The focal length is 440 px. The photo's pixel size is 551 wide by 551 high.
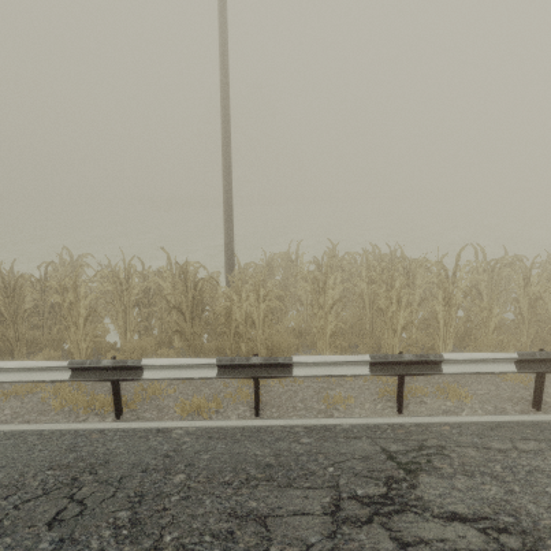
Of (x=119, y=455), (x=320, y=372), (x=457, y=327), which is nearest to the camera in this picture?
(x=119, y=455)

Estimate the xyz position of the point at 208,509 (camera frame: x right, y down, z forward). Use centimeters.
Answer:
(-64, 226, 418)

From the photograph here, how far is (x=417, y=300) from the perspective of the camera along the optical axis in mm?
8962

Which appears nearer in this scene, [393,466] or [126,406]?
[393,466]

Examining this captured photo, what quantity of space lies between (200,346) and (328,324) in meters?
2.58

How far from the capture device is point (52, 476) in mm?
4792

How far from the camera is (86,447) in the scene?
5.35 m

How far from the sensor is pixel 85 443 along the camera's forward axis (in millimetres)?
5445

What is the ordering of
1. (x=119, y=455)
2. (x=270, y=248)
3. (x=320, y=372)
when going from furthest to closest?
(x=270, y=248) > (x=320, y=372) > (x=119, y=455)

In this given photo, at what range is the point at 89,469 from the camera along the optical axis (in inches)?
192

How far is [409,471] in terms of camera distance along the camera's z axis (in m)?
4.64

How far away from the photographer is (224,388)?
7.18 metres

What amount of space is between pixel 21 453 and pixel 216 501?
2.64 metres

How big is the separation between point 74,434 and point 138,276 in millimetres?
4648

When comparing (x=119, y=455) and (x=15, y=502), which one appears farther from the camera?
(x=119, y=455)

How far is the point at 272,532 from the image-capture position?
12.6 feet

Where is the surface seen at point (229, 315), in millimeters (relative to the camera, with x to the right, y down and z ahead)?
(-822, 726, 7878)

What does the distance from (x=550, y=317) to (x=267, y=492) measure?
7448 millimetres
